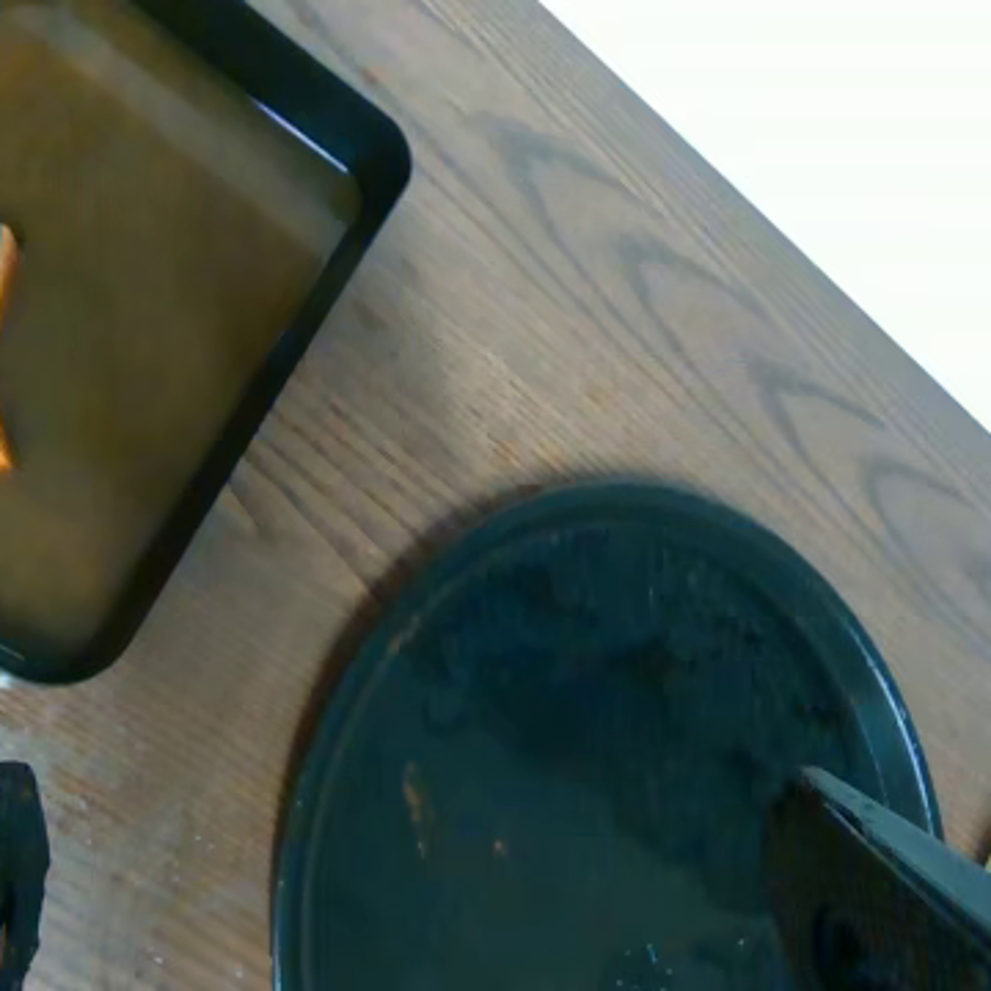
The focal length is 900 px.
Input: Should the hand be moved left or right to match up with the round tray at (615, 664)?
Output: Pretty sure it's right.
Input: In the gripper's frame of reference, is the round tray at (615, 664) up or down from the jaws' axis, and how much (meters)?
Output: Move 0.181 m down.
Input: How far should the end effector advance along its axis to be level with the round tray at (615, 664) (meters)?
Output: Around 0.269 m forward.
